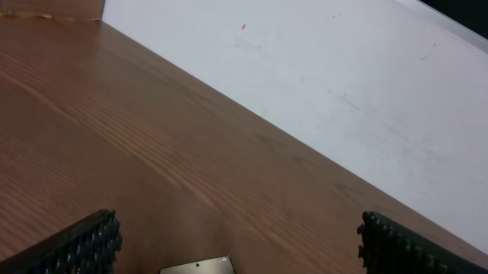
Question: How far away is the phone located at [217, 262] from the hand's fingertips, in millimetres?
Answer: 184mm

